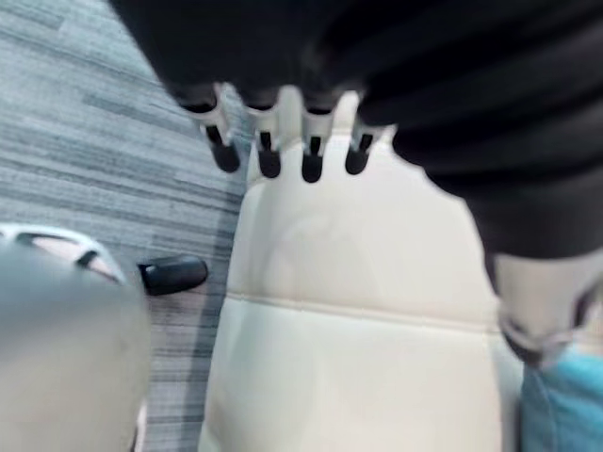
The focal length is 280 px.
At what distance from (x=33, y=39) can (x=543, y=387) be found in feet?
2.922

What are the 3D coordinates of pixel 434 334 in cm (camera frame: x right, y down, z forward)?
(10.4, 8.2, 23.6)

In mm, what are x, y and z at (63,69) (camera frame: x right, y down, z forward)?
(-445, -300, 514)

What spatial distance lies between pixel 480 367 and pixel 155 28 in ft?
1.000

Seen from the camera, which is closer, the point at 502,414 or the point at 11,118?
the point at 502,414

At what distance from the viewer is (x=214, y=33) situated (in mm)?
74

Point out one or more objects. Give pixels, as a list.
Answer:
- blue cushion (565, 406)

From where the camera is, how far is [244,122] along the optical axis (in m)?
0.626

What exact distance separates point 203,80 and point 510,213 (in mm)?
107

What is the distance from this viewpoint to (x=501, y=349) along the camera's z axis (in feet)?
0.860

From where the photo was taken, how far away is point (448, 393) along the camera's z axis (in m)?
0.229

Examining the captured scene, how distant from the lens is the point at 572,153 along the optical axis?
0.233ft

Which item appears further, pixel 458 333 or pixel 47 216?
pixel 47 216

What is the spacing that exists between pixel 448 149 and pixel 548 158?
24 millimetres

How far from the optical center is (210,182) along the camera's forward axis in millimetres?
584

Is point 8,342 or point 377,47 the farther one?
point 8,342

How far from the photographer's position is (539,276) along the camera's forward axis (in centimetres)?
10.7

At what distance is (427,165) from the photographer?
0.300 feet
